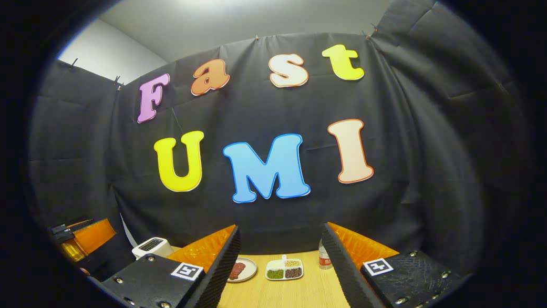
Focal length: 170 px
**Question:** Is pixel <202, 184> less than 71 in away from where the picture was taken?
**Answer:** yep

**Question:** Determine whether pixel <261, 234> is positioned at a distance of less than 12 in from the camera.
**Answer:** nope

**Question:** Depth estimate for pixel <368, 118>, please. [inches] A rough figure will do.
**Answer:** 27

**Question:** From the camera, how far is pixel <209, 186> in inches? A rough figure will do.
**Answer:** 29

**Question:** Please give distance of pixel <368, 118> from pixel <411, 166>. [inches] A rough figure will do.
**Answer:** 13

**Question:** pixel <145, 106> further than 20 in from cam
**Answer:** yep

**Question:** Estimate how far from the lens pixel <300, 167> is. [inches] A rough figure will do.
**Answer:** 28

